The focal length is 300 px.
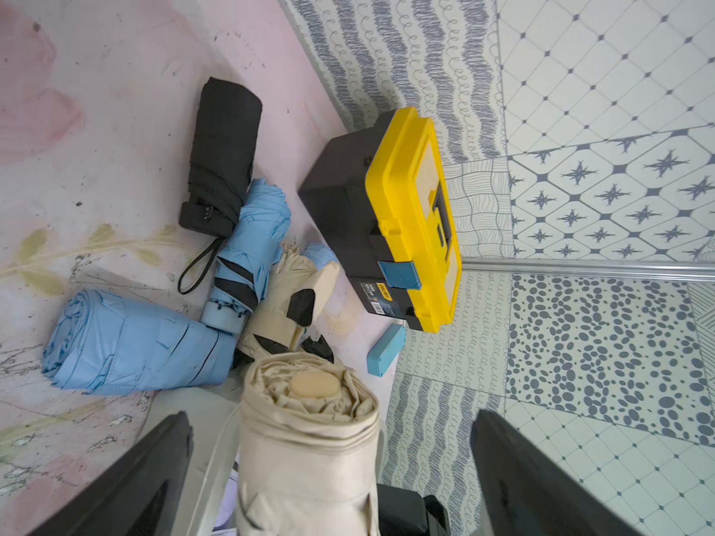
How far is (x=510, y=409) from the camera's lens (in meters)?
0.771

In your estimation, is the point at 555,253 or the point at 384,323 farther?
the point at 555,253

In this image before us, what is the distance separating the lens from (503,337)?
851 mm

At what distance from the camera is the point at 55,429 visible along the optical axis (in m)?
0.222

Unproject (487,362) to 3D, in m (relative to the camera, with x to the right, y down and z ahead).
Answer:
(0.340, 0.234, 0.837)

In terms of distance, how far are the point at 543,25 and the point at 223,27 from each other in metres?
0.409

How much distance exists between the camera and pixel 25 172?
0.199m

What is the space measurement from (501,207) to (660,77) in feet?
1.051

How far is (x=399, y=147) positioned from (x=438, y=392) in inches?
26.32

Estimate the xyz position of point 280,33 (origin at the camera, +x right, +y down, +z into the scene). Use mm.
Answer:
(-112, -317, 419)

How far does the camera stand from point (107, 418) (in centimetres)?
25.3

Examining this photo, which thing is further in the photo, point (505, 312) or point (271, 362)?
point (505, 312)

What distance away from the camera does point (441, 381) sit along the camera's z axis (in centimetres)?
86.5

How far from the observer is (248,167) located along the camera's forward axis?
328mm

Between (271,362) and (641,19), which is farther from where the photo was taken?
(641,19)

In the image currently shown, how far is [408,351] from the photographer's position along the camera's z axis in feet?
3.091

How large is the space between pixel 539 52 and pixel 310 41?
1.126ft

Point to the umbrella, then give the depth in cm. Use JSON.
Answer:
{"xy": [308, 454], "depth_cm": 11.7}
